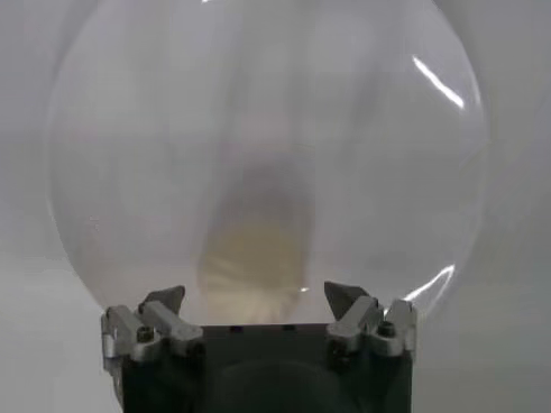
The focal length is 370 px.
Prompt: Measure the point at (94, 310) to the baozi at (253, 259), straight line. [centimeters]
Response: I'd say 12.8 cm.

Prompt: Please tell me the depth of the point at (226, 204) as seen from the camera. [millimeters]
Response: Close to 282 mm.

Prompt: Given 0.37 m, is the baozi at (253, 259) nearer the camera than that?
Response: yes

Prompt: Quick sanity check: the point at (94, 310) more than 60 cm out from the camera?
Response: no

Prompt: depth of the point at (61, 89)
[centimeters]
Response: 23.9 cm.

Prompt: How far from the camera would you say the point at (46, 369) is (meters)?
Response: Estimated at 0.267 m.

